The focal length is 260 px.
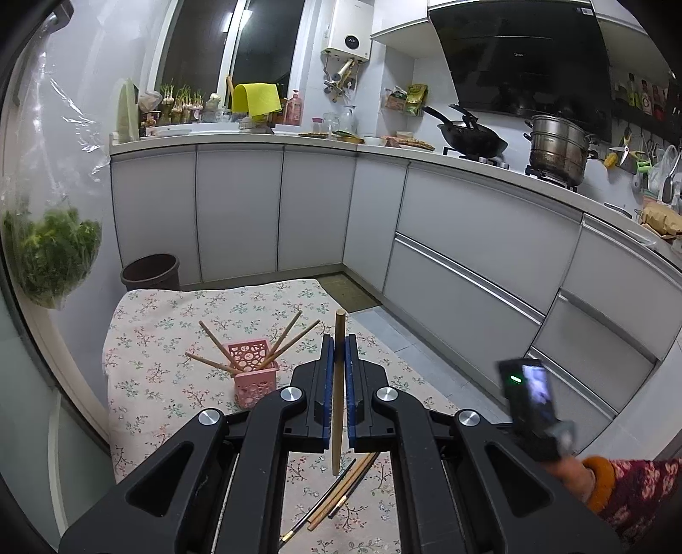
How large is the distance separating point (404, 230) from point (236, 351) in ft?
2.883

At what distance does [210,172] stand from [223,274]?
496 millimetres

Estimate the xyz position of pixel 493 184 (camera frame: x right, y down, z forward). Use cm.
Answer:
(48.7, -30.3, 69.9)

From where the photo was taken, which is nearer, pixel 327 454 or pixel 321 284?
pixel 327 454

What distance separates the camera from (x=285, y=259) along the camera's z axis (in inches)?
53.13

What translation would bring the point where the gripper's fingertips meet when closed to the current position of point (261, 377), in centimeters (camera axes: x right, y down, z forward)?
(-12.1, 11.5, 23.8)

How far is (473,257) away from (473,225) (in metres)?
0.111

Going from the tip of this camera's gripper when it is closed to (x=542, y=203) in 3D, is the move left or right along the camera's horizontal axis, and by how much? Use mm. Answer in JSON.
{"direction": "right", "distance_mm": 576}

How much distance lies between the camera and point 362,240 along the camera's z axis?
1.352 meters

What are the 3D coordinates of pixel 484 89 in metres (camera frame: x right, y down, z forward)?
(0.738, -0.977, 0.934)

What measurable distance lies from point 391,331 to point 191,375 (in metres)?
0.908

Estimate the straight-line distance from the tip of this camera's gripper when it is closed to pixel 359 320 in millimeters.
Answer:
1097

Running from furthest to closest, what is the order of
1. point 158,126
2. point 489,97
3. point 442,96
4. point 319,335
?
point 442,96 → point 158,126 → point 489,97 → point 319,335

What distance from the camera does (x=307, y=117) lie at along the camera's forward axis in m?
1.528

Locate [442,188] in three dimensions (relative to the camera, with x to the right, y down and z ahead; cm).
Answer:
(37.3, -33.6, 88.2)

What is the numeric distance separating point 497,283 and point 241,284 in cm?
114.6

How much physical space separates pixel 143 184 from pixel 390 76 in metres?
1.587

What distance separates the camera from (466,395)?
84.3 cm

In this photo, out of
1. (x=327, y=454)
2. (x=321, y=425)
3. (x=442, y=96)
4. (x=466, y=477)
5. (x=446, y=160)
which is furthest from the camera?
(x=442, y=96)

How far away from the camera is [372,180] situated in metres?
1.207

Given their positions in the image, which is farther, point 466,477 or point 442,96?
point 442,96

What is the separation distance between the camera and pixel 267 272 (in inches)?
52.28

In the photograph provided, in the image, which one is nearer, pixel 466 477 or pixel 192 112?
pixel 466 477

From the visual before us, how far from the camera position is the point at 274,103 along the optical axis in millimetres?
1176

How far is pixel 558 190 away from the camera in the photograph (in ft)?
1.634

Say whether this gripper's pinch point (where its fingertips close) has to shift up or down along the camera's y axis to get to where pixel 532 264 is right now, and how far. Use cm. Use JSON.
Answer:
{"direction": "up", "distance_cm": 8.0}

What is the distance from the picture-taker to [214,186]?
0.990m
